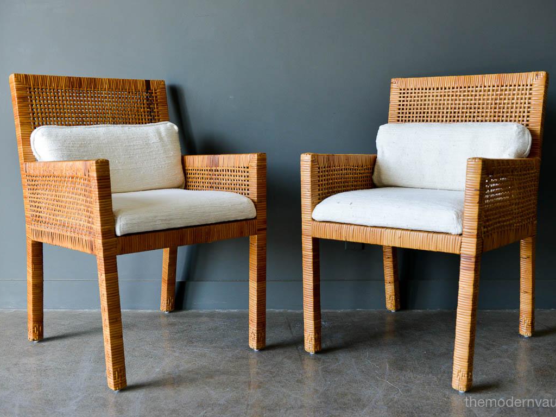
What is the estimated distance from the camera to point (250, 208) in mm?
1807

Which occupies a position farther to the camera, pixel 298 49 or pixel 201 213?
pixel 298 49

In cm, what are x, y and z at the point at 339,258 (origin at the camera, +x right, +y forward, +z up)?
(26, 235, -21)

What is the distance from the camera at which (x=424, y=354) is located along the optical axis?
1784 millimetres

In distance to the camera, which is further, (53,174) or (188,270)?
(188,270)

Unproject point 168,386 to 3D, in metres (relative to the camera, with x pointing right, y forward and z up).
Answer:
(-0.31, 1.57, -0.51)

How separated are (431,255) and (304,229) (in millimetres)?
779

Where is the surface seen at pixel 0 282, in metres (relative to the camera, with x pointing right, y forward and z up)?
(-1.20, 2.39, -0.32)

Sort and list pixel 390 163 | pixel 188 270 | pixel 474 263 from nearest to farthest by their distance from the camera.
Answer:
pixel 474 263 < pixel 390 163 < pixel 188 270

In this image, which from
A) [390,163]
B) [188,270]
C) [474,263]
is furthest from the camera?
[188,270]

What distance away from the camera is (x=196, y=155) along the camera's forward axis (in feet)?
6.83

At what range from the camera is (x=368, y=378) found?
1610 millimetres

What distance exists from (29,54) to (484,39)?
1875mm

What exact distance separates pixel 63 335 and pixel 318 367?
38.5 inches

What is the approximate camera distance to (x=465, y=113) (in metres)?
2.03

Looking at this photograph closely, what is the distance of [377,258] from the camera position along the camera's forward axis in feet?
7.68

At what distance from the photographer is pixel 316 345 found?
1.82 m

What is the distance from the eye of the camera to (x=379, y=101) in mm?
2277

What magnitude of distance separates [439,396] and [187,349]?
85cm

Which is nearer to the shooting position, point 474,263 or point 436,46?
point 474,263

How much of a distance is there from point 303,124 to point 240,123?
27cm

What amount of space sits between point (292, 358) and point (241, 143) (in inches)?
37.9

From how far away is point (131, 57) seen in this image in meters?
2.30
